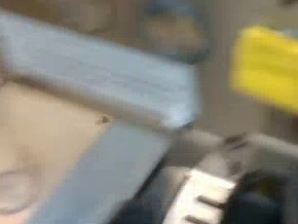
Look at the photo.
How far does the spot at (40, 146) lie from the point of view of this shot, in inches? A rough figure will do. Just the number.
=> 20
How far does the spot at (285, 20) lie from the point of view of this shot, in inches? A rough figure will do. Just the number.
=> 5
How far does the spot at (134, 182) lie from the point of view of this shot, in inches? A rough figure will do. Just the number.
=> 17
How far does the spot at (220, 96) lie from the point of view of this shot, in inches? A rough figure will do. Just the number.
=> 6
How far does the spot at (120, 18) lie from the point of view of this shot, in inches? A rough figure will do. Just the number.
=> 6
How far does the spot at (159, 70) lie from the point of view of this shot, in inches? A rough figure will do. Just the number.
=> 7
